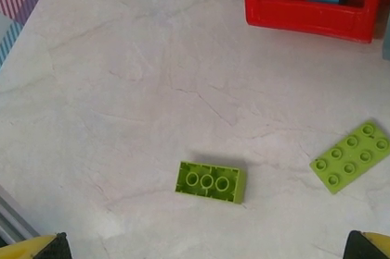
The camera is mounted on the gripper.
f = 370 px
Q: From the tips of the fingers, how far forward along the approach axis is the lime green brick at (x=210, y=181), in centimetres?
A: 22.0 centimetres
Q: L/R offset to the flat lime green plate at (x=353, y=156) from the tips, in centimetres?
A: Right: 12.5 centimetres
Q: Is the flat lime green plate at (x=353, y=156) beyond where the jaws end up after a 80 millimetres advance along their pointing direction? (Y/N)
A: Y
